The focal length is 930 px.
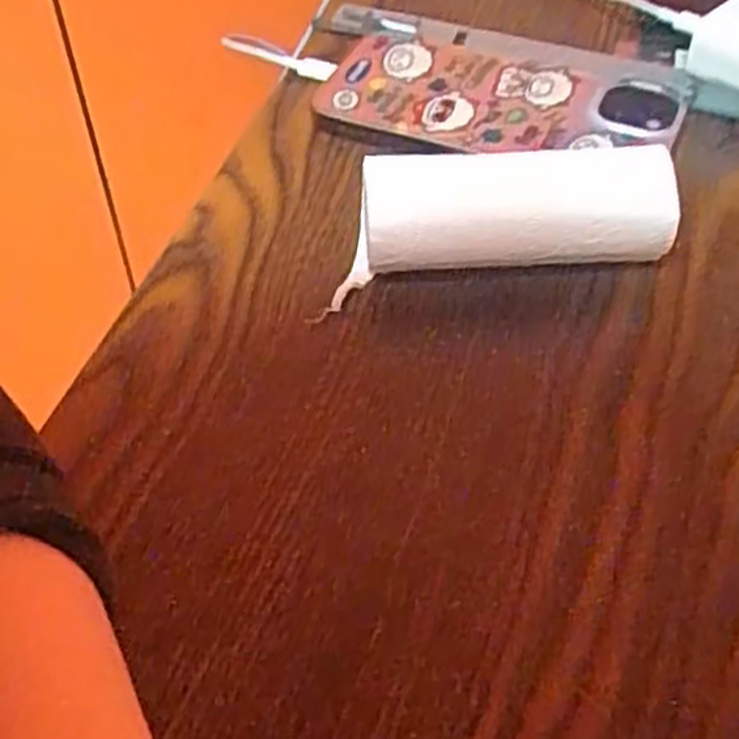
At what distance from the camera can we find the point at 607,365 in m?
0.299

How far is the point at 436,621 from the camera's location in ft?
0.811

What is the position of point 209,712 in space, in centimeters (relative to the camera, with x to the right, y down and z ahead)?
(-4.0, 8.6, 23.2)

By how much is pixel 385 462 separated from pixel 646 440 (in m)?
0.079

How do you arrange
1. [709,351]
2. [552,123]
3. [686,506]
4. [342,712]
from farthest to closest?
[552,123] → [709,351] → [686,506] → [342,712]

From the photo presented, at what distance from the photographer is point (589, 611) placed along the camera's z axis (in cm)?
24.8

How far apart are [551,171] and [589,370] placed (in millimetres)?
66

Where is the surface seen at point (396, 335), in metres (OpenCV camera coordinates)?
(0.009, -0.011, 0.310)

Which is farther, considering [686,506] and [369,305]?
[369,305]

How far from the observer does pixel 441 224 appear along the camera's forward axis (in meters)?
0.305

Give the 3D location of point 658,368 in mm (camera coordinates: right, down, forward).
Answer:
(92, 0, 297)

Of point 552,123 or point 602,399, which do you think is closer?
point 602,399

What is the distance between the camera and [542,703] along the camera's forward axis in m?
0.232

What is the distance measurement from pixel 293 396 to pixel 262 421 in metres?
0.013

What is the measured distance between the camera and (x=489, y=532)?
0.263 m

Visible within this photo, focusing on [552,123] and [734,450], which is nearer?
[734,450]

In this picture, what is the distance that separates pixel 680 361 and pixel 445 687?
132mm

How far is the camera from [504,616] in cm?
24.7

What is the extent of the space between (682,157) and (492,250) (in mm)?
100

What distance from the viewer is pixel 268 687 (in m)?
0.236

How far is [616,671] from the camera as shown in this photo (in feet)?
0.778

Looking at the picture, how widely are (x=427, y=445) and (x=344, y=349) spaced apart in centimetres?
4.8

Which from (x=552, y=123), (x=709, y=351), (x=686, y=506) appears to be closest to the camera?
(x=686, y=506)
